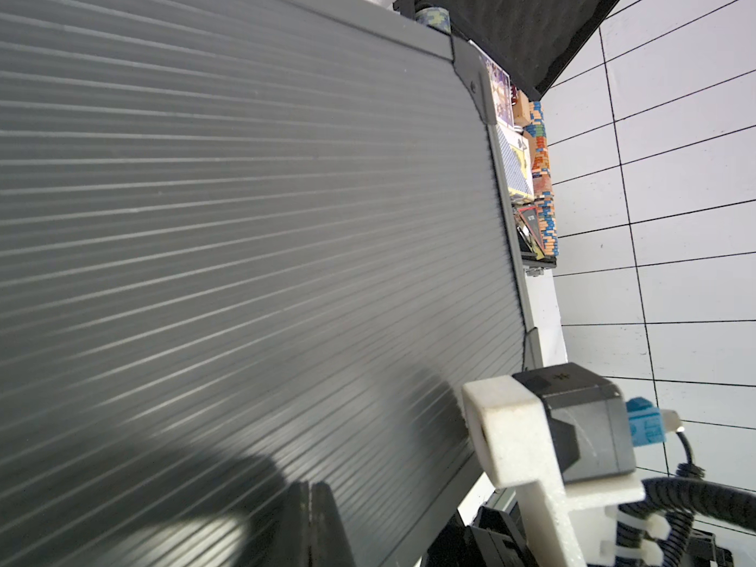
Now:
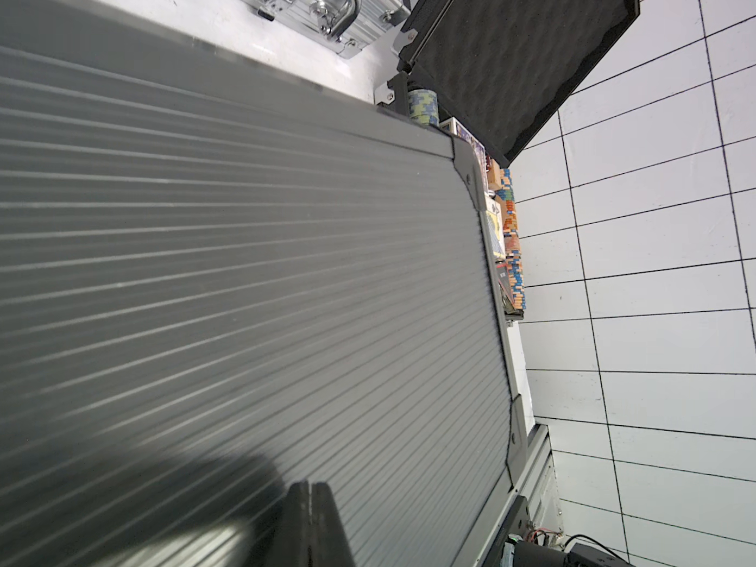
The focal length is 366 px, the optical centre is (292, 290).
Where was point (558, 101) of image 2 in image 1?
[599, 16]
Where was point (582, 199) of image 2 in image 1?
[628, 133]
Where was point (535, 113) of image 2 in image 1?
[571, 34]
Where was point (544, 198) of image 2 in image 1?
[584, 136]
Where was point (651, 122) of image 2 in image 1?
[714, 34]
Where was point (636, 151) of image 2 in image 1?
[694, 71]
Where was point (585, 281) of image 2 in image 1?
[630, 225]
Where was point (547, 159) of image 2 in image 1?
[588, 91]
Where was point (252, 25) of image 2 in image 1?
out of view
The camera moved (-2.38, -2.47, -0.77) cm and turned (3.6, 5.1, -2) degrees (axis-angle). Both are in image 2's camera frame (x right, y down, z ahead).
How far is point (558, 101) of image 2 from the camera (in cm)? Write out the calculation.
Same point in image 1: (599, 16)
Lens distortion: small, but non-square pixels can throw off triangulation
Depth ≈ 48.8 cm
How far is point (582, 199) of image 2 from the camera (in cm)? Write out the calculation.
Same point in image 1: (628, 133)
Lens distortion: small, but non-square pixels can throw off triangulation
Depth ≈ 60.6 cm
